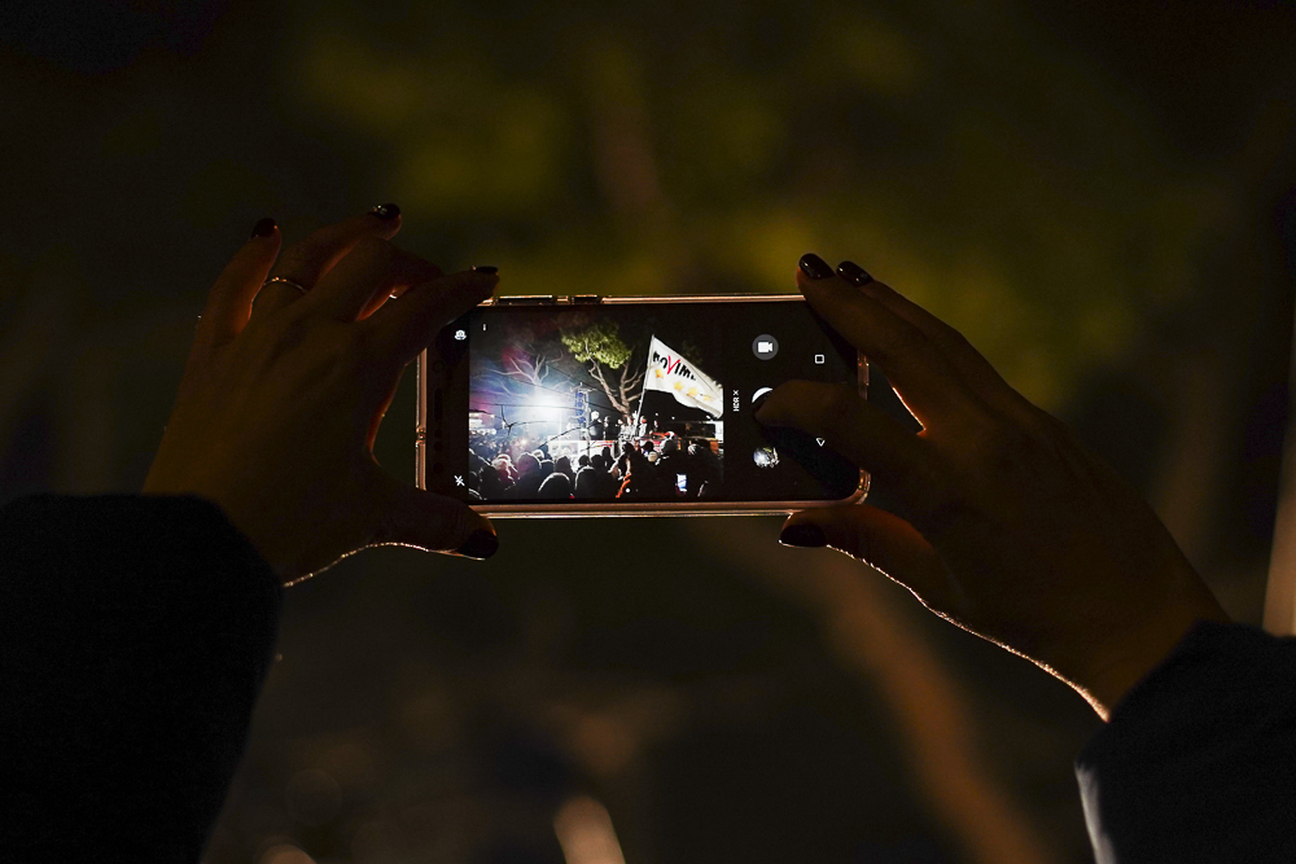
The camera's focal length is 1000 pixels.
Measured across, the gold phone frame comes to 69 millimetres.
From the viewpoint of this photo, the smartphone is 328 millimetres away.
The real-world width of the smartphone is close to 70 millimetres.
